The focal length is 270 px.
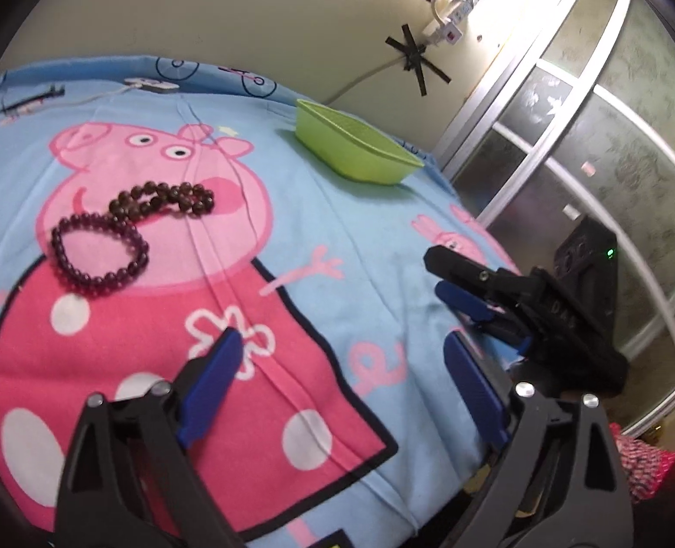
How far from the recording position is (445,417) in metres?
0.14

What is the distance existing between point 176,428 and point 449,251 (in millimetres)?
154

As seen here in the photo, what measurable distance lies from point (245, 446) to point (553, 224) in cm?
68.8

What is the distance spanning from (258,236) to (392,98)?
550 mm

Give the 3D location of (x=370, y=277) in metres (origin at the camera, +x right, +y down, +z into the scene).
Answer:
(0.024, 0.002, 0.197)

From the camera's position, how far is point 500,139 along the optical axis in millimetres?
570

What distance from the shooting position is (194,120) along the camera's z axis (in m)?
0.24

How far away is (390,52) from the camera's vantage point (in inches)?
16.48

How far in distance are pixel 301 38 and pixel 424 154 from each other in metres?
0.43

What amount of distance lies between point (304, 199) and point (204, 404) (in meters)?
0.19

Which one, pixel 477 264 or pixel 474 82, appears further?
pixel 474 82

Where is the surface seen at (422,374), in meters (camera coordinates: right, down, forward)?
(0.054, 0.065, 0.157)

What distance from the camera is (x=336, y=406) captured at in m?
0.12

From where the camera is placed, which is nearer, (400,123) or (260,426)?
(260,426)

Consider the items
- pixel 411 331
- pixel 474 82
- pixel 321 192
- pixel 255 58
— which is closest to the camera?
pixel 411 331

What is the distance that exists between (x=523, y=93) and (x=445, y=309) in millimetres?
726

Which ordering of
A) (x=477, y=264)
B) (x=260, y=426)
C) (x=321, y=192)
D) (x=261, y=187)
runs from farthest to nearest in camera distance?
1. (x=321, y=192)
2. (x=261, y=187)
3. (x=477, y=264)
4. (x=260, y=426)

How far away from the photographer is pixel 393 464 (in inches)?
4.12

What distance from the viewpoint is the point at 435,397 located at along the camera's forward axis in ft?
0.49

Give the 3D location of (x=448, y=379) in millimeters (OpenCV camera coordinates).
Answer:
(76, 74, 165)

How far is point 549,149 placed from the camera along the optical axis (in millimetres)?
432

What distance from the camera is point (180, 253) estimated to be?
129 millimetres
